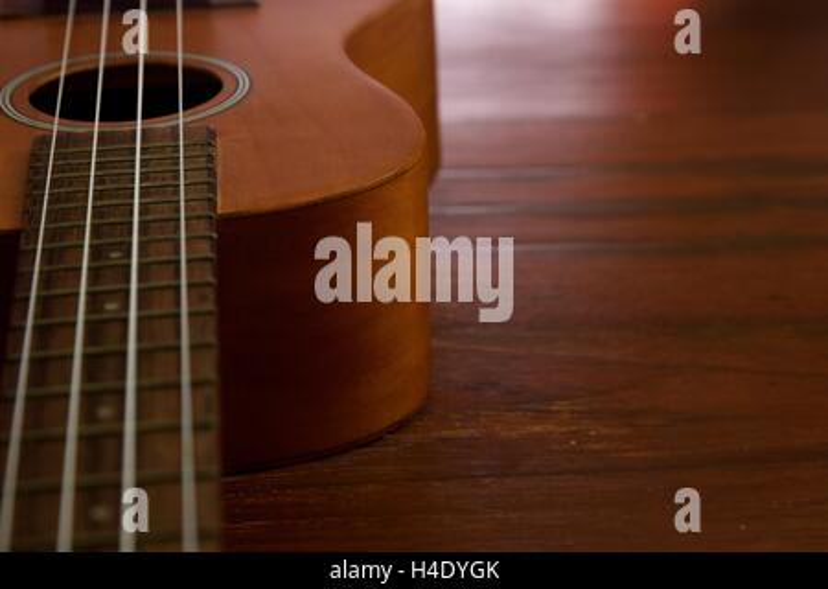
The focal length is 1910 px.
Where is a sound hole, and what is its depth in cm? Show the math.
Pixel: (127, 92)
Edges: (30, 100), (221, 85)
Apparent size = sqrt((221 - 30)^2 + (100 - 85)^2) = 192 px
Actual size: about 5.5 cm
Depth = focal length * actual size / apparent size = 1910 * 5.5 / 192 = 54.7 cm
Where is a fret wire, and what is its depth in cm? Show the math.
Pixel: (109, 350)
Edges: (8, 358), (214, 343)
Apparent size = sqrt((214 - 8)^2 + (358 - 343)^2) = 207 px
Actual size: about 4.2 cm
Depth = focal length * actual size / apparent size = 1910 * 4.2 / 207 = 38.8 cm
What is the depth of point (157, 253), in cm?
42.7
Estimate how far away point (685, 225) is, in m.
0.58
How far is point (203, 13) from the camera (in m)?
0.58
